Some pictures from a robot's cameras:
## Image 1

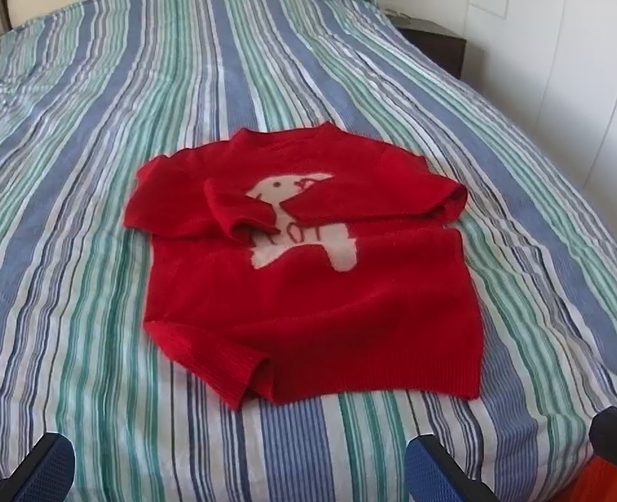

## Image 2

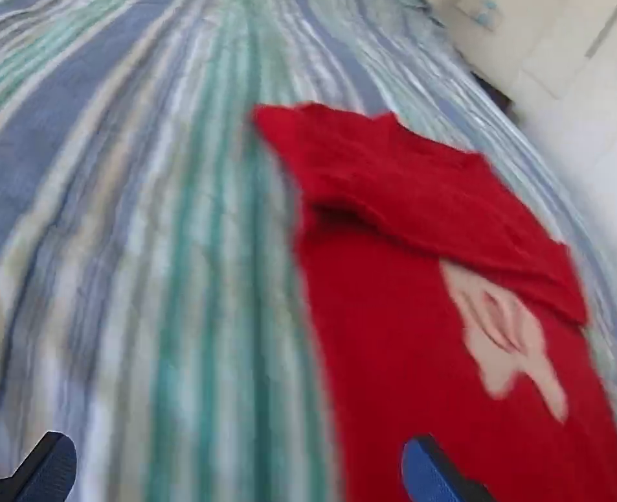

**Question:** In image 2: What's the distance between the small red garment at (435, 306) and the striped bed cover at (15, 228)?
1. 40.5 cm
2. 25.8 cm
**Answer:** 2. 25.8 cm

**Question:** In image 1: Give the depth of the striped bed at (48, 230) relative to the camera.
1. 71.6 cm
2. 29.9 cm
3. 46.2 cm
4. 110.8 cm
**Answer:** 3. 46.2 cm

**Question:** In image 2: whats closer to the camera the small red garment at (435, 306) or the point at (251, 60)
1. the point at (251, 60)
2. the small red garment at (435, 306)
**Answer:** 2. the small red garment at (435, 306)

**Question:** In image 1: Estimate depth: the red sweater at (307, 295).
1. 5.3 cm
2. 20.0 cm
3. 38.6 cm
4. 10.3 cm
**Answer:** 3. 38.6 cm

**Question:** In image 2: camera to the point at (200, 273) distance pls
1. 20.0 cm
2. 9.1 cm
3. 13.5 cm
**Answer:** 1. 20.0 cm

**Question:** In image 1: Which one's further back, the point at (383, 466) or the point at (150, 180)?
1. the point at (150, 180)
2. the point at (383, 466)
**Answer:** 1. the point at (150, 180)

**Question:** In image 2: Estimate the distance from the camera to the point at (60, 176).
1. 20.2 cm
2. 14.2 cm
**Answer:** 1. 20.2 cm

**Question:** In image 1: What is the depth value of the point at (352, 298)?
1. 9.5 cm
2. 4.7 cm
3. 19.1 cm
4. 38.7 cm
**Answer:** 4. 38.7 cm

